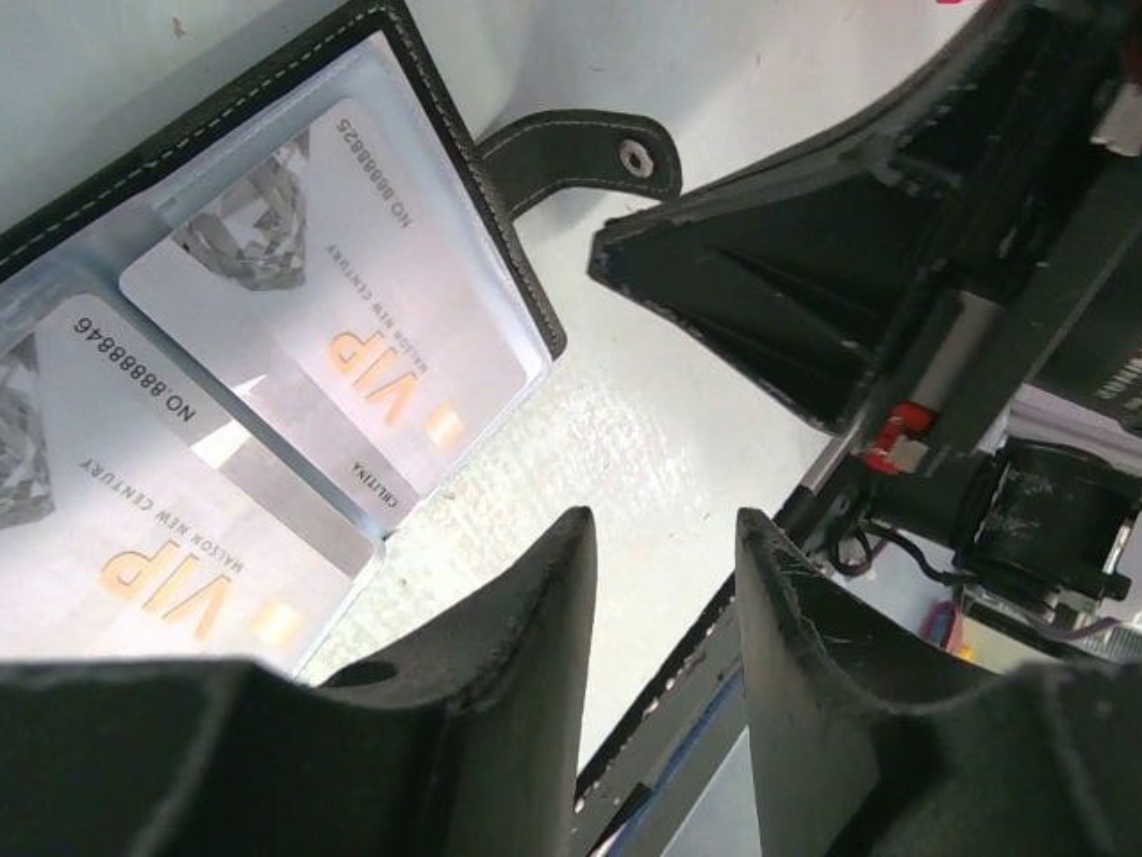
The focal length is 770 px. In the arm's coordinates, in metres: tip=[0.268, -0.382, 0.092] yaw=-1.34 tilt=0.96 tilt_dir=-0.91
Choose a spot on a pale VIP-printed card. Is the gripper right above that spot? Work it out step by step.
Pale VIP-printed card: pixel (124, 536)
Where the gripper would land: (440, 417)
Offset right in the image ≈ -0.069 m
Offset up in the image ≈ 0.008 m, after correcting for the viewing angle (in raw pixels, the point is below the landing spot)
Image right, in the arm's axes = (cos(yaw), sin(yaw)) = (cos(-1.34), sin(-1.34)) = (0.229, -0.973)
Image up, in the arm's axes = (-sin(yaw), cos(yaw)) = (0.973, 0.229)
Move = offset right × image right + offset up × image up = -0.069 × (0.229, -0.973) + 0.008 × (0.973, 0.229) = (-0.008, 0.069) m
Target = tip + move = (0.268, -0.382) + (-0.008, 0.069) = (0.260, -0.313) m
Length of the move = √((-0.008)² + 0.069²) = 0.069 m
Lined up (within 0.02 m)? 0.069 ≥ 0.02, so no
